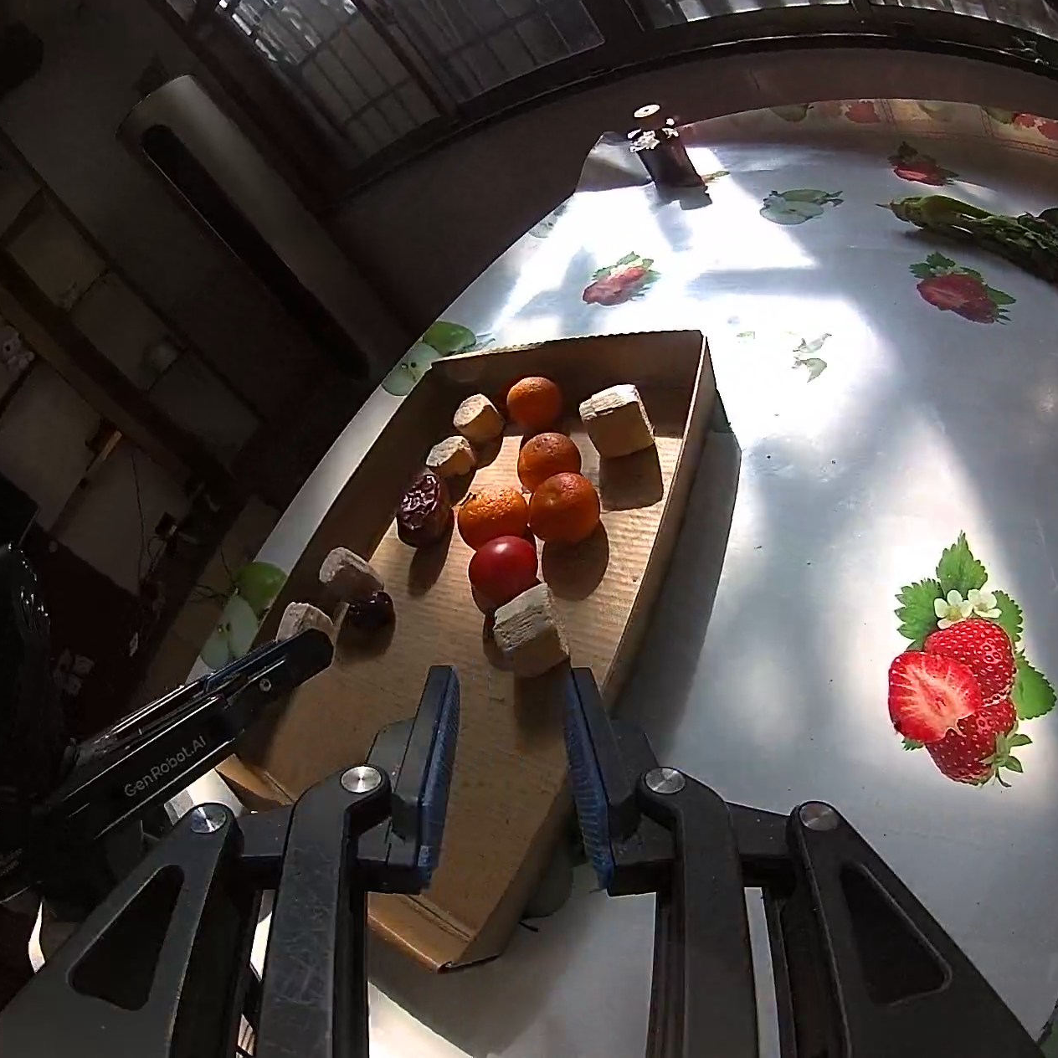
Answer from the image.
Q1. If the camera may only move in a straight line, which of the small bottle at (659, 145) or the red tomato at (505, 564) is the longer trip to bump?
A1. The small bottle

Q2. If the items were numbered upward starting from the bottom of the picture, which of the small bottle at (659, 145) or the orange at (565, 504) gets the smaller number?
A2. The orange

